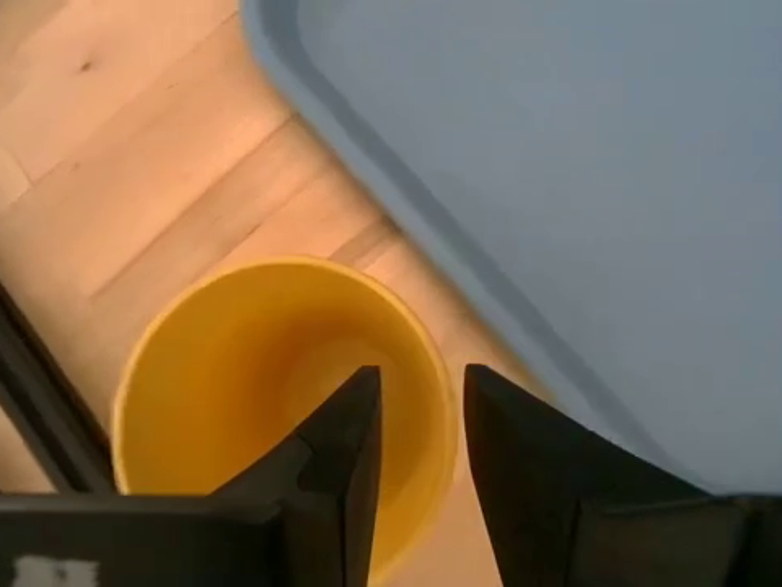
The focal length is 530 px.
For alignment with the tray seen at (616,152), is a left correction of the hand required?
no
After a 20 centimetres push forward along its pointing axis, is the end effector still shy of the tray seen at (616,152)?
no
I'd like to know the vertical offset, gripper frame, from my fingers' line to the tray seen at (616,152). I need it in centimeters. Count up as positive.
3.8
